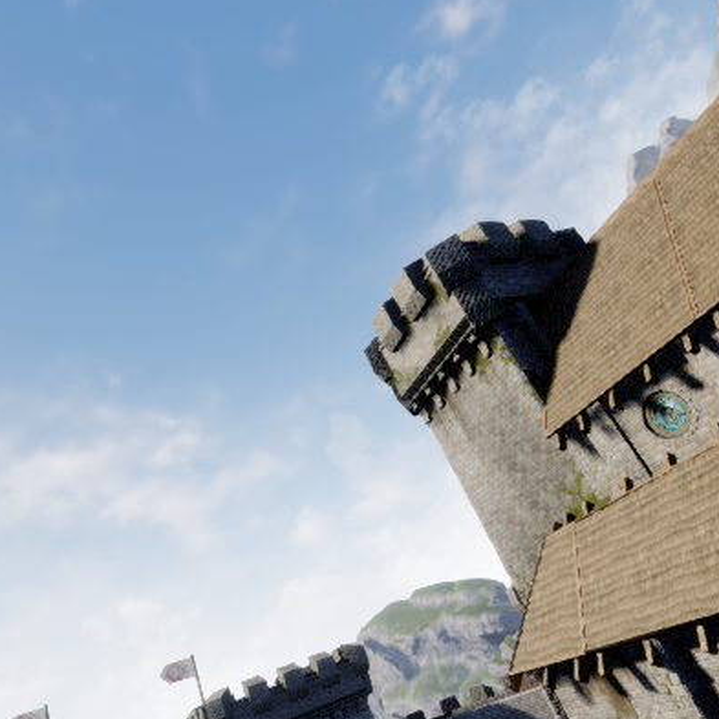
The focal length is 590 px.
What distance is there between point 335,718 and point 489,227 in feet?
109

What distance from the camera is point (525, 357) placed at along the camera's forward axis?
2187cm

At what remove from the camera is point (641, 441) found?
58.8ft

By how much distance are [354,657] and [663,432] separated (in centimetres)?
3104

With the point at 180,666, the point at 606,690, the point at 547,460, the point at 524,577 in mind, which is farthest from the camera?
the point at 180,666

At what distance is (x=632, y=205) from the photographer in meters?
20.6

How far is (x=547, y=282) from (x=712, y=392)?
9.16 m

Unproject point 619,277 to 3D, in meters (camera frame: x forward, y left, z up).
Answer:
(19.71, -7.91, 2.44)

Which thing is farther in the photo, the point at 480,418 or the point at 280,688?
the point at 280,688

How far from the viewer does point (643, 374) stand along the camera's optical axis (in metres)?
17.7

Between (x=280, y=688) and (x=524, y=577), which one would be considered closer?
(x=524, y=577)

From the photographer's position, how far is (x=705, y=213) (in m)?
17.1

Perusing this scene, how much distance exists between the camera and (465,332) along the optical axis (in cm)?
2298

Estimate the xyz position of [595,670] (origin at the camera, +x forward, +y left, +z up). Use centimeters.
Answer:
(1625, -630, -850)

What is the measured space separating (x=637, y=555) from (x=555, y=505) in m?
5.28

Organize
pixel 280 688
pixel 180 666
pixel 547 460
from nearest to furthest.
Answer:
1. pixel 547 460
2. pixel 280 688
3. pixel 180 666

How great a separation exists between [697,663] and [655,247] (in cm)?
1112

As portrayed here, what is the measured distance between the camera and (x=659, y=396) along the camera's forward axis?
17.5m

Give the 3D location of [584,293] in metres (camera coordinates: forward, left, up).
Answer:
(21.33, -7.48, 2.11)

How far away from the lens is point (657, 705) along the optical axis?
48.6ft

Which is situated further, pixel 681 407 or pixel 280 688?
pixel 280 688

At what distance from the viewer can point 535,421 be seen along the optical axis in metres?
21.1

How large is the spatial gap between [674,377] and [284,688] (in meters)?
32.6
